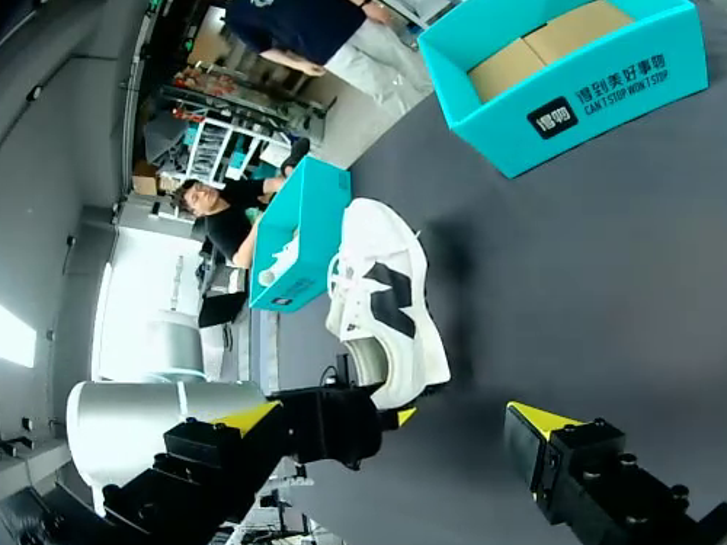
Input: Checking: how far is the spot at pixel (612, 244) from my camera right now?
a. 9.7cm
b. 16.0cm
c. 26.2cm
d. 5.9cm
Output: c. 26.2cm
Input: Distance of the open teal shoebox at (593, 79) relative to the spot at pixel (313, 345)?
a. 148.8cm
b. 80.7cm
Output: b. 80.7cm
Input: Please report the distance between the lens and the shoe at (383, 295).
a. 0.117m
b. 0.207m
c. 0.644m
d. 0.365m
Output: d. 0.365m
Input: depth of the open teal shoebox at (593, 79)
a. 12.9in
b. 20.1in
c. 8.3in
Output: c. 8.3in
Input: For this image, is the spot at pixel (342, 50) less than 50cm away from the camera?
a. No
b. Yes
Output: a. No
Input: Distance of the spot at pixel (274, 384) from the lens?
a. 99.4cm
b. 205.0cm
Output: a. 99.4cm
